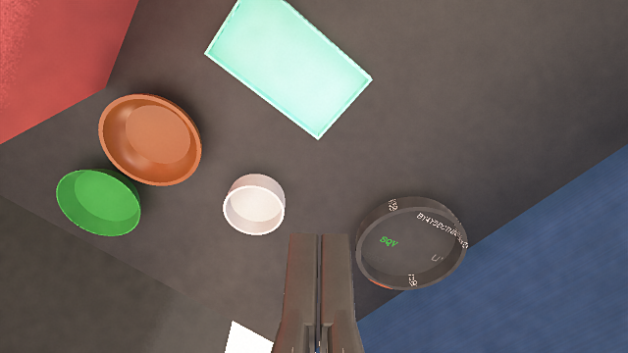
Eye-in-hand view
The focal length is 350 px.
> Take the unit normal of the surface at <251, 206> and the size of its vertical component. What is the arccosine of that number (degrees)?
0
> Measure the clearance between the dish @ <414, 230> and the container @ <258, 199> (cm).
7.6
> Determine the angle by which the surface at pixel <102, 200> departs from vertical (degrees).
90
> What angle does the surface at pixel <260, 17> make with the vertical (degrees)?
90
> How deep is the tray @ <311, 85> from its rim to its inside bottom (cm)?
0.8
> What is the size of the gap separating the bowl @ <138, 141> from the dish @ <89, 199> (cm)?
1.2
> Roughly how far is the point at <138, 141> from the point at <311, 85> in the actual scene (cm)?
15.5
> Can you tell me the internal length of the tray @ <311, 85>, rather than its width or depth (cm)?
10.5
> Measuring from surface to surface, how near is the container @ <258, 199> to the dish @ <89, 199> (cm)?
7.6
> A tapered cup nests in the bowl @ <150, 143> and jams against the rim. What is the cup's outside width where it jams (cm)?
7.4
